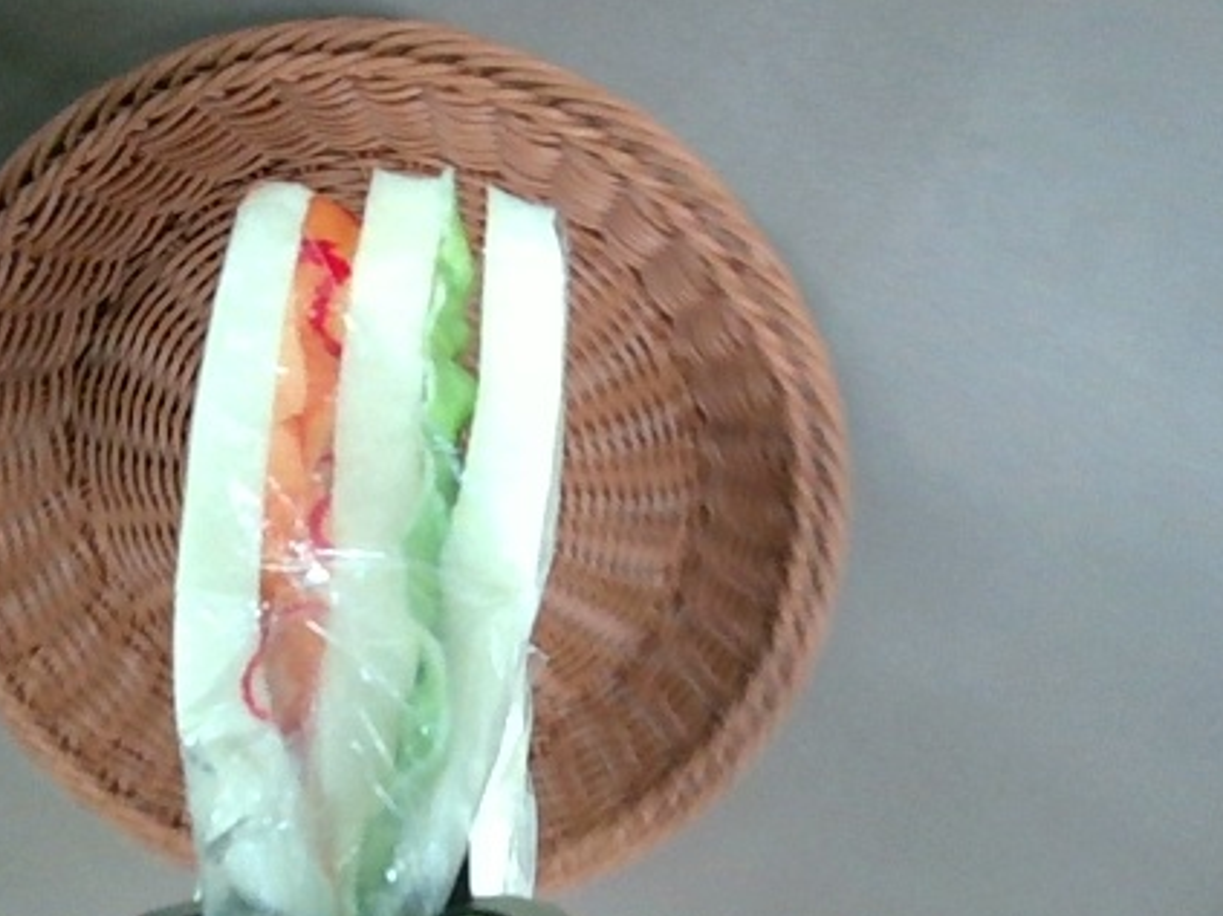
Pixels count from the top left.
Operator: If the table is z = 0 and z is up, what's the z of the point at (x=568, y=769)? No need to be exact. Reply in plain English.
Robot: Measured up from the table, the point at (x=568, y=769) is at 3 cm.
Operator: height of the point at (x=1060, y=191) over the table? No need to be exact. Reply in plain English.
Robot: Relative to the table, the height of the point at (x=1060, y=191) is 0 cm.
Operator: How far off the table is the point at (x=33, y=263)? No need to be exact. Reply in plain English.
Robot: Relative to the table, the height of the point at (x=33, y=263) is 4 cm.
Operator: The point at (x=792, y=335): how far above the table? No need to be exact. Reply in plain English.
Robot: The point at (x=792, y=335) is 6 cm above the table.
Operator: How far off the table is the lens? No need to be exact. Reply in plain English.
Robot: The camera is 37 cm above the table.
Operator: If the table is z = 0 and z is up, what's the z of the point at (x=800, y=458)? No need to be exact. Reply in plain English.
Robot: Relative to the table, the height of the point at (x=800, y=458) is 6 cm.
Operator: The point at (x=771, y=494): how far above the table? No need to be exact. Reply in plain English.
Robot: The point at (x=771, y=494) is 4 cm above the table.
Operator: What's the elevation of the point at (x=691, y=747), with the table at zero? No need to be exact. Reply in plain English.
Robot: The point at (x=691, y=747) is 5 cm above the table.
